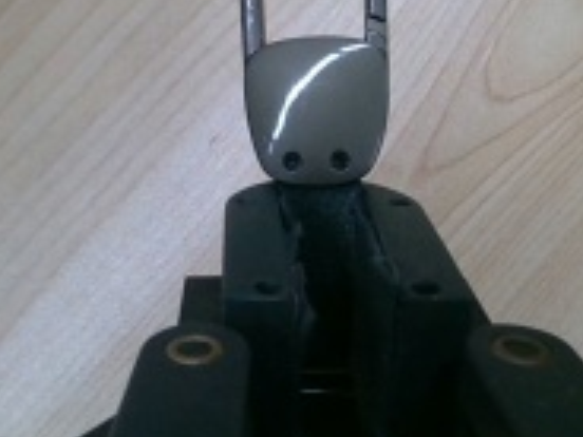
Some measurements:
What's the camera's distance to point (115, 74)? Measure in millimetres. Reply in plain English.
Along the camera's viewing axis, point (115, 74) is 192 millimetres out.
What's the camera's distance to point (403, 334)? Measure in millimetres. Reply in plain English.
Along the camera's viewing axis, point (403, 334) is 81 millimetres out.
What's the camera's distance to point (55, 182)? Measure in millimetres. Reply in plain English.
Along the camera's viewing axis, point (55, 182) is 188 millimetres out.
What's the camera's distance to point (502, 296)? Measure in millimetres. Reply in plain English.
Along the camera's viewing axis, point (502, 296) is 186 millimetres out.
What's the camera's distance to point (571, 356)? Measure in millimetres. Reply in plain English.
Along the camera's viewing axis, point (571, 356) is 76 millimetres out.
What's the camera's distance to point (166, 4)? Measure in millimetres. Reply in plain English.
Along the camera's viewing axis, point (166, 4) is 194 millimetres out.
